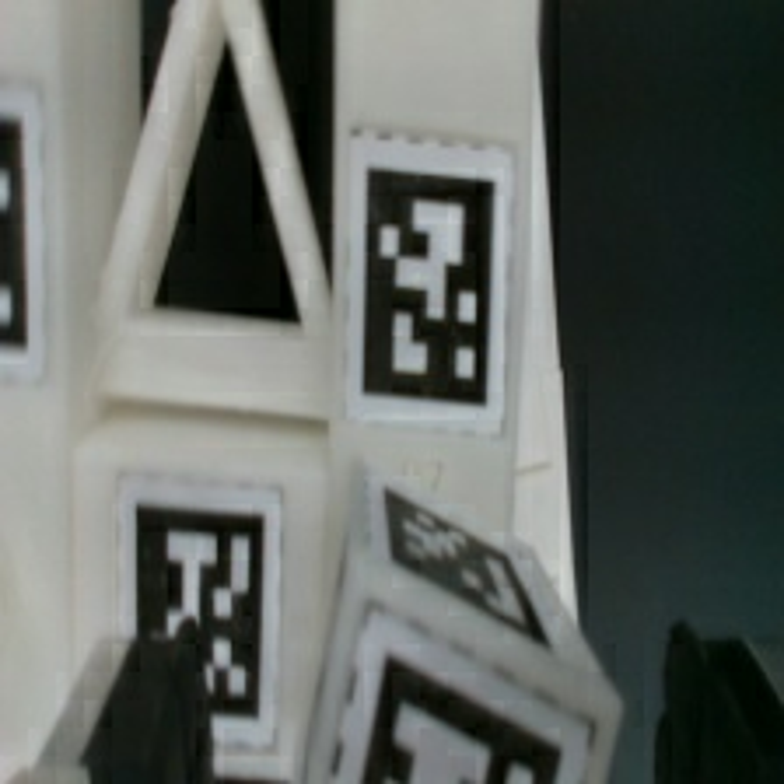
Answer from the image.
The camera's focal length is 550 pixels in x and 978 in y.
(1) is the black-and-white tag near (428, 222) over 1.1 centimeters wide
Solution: Yes
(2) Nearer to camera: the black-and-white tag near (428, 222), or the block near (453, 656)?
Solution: The block
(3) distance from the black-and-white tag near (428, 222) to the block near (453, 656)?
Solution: 0.041 meters
